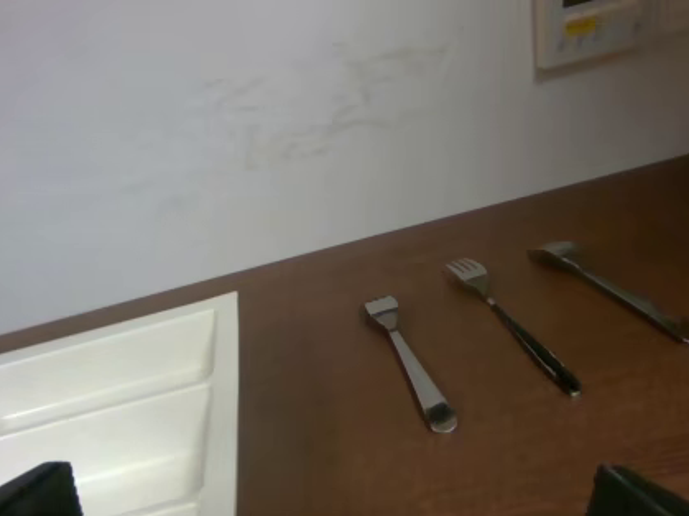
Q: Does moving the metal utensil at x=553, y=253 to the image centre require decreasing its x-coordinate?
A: yes
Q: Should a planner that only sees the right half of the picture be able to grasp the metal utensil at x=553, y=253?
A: yes
